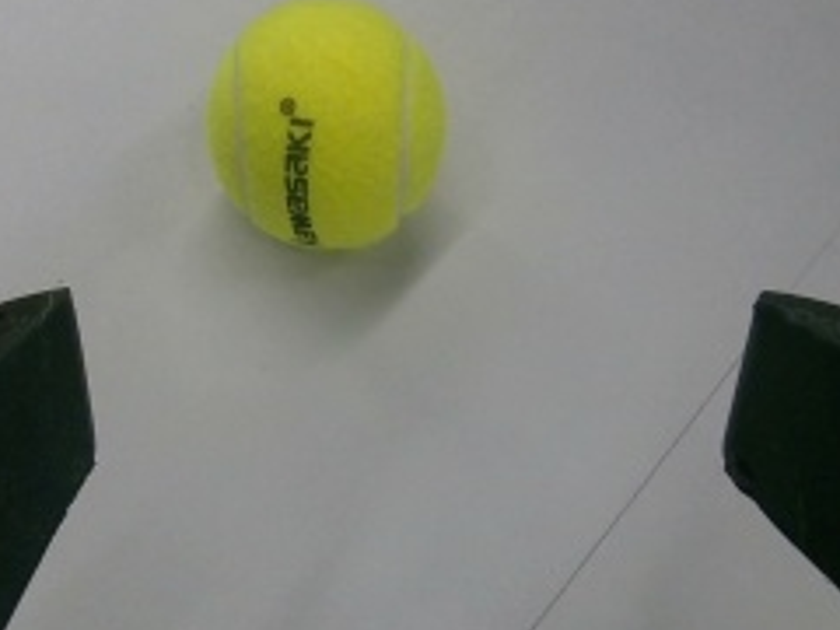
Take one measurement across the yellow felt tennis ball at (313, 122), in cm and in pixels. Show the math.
True size ≈ 6.1 cm
Opposite edges: (208, 122), (442, 122)
Size in pixels = 442 − 208 = 234 px
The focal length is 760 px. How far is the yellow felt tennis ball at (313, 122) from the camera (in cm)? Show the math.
Distance from the camera = focal length × true size ÷ size in pixels = 760 × 6.1 ÷ 234 = 19.8 cm
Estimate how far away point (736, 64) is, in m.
0.28
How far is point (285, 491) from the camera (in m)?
0.20
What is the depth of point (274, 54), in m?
0.18
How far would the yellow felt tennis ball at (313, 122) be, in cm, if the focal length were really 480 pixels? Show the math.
Distance from the camera = focal length × true size ÷ size in pixels = 480 × 6.1 ÷ 234 = 12.5 cm
